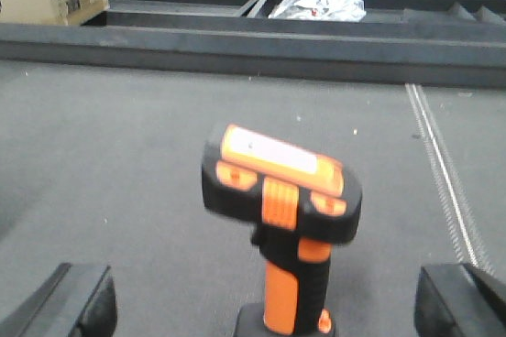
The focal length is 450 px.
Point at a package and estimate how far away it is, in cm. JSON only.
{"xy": [312, 2], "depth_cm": 157.0}
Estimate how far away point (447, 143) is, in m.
0.657
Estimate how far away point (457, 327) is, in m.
0.092
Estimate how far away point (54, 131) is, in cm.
68.9
